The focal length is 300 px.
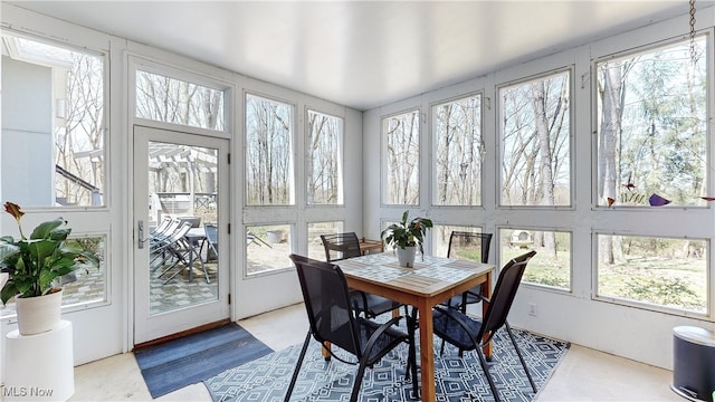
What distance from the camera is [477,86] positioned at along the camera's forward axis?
11.5 feet

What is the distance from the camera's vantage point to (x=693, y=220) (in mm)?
2312

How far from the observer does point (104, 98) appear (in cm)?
260

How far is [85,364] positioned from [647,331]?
458cm

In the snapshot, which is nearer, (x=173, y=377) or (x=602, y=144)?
(x=173, y=377)

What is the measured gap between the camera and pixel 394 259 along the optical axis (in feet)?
9.25

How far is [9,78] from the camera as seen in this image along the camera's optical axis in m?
2.28

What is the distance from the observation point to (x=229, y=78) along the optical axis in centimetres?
331

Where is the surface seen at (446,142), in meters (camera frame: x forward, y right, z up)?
(3.90, 1.14, 0.75)

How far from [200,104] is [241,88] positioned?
475 millimetres

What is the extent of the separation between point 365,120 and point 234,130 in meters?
2.14

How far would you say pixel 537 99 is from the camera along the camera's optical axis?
10.3 feet

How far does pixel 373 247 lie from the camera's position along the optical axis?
4316 millimetres

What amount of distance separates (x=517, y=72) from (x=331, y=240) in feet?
8.63

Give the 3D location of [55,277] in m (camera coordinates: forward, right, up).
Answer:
(1.89, -1.88, -0.48)

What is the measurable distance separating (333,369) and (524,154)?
2.80 metres

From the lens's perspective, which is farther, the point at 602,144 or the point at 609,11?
the point at 602,144

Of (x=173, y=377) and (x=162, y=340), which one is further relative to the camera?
(x=162, y=340)

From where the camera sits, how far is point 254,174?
3598mm

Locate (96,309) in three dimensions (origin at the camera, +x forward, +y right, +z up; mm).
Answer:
(2559, -2197, -917)

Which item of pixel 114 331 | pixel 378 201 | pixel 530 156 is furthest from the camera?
pixel 378 201

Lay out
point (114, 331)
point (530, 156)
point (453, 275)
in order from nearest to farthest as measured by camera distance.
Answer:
point (453, 275), point (114, 331), point (530, 156)

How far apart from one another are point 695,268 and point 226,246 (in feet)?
13.7
